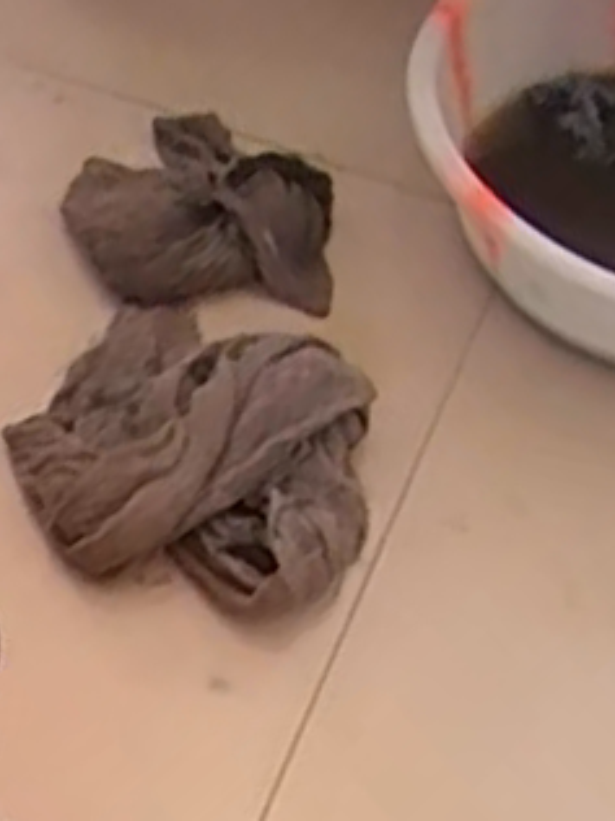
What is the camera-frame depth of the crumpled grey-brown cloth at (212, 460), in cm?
78.1
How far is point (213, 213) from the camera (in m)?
0.89
